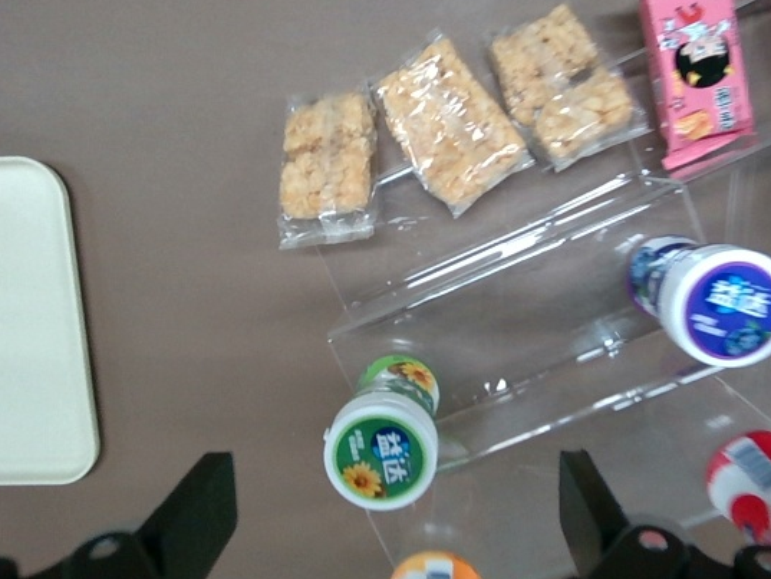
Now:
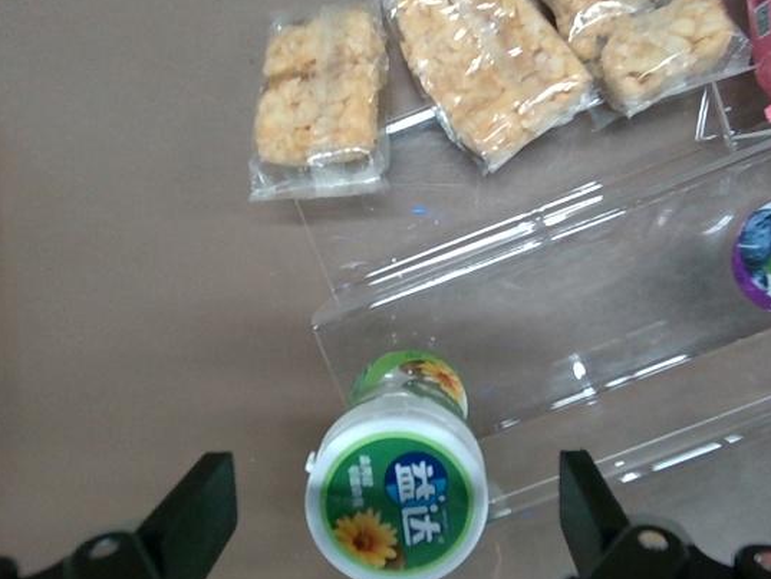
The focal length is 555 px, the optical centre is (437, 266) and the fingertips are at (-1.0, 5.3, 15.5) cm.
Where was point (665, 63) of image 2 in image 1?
[580, 132]
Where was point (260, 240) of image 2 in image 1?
[289, 269]
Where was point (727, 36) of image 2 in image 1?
[627, 110]
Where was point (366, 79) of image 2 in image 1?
[359, 152]
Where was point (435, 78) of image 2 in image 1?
[412, 145]
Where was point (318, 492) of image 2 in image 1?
[331, 452]
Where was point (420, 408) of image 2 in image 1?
[392, 400]
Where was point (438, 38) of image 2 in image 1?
[413, 113]
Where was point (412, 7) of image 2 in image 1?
[393, 90]
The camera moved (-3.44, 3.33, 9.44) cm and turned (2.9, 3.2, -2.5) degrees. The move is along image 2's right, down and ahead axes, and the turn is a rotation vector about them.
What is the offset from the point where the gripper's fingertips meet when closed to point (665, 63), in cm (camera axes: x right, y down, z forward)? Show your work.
In image 1: (580, 132)
Lens distortion: small
Without the rotation = (580, 132) rotated by (-2.9, -3.2, 2.5) degrees = (551, 168)
Shift in x = 551 - 665 = -114 px
Pixels from centre = 551 - 437 = 114 px
Depth = (focal length · move right - pixels from centre · move ahead) / shift = (555 · (-3.44) - 114 · 9.44) / (-114) = (-1909.2 - 1076.16) / (-114) = -2985.36 / (-114) = 26.2 cm
Right of the camera ≈ 10.9 cm
Down from the camera ≈ -9.7 cm
Offset = (right, down, depth) - fingertips = (10.9, -9.7, 26.2) - (-1.0, 5.3, 15.5) = (11.9, -15.0, 10.7) cm
Between the fingers? no
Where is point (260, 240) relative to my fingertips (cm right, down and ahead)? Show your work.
In image 1: (289, 269)
Lens distortion: small
Without the rotation = (289, 269) rotated by (-2.9, -3.2, 2.5) degrees = (254, 290)
Shift in y = 290 - 240 = 50 px
Pixels from centre = 290 - 266 = 24 px
Depth = (focal length · move down - pixels from centre · move ahead) / shift = (555 · 3.33 - 24 · 9.44) / 50 = (1848.15 - 226.56) / 50 = 1621.59 / 50 = 32.4 cm
Right of the camera = (x - centre x) · depth / focal length = (260 - 437) · 32.4 / 555 = -10.3 cm
Down from the camera = (y - centre y) · depth / focal length = (240 - 266) · 32.4 / 555 = -1.5 cm
Offset = (right, down, depth) - fingertips = (-10.3, -1.5, 32.4) - (-1.0, 5.3, 15.5) = (-9.3, -6.8, 16.9) cm
Between the fingers? no
